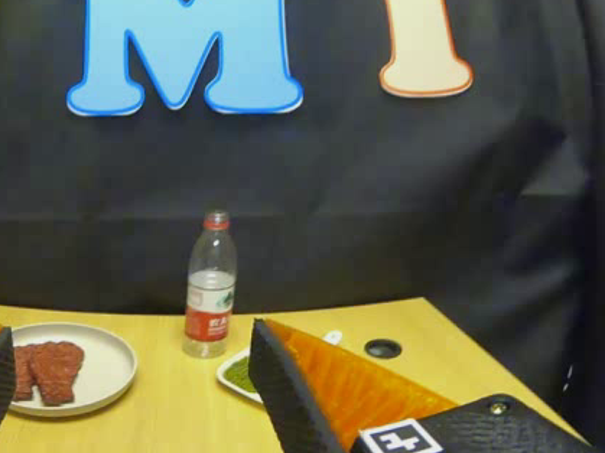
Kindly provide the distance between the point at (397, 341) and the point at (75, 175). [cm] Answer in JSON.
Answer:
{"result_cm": 55.3}
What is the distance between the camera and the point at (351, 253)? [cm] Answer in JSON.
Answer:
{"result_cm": 75.0}
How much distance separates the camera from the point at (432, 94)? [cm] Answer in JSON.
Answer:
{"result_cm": 71.6}
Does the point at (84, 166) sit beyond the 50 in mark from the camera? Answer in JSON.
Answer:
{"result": false}
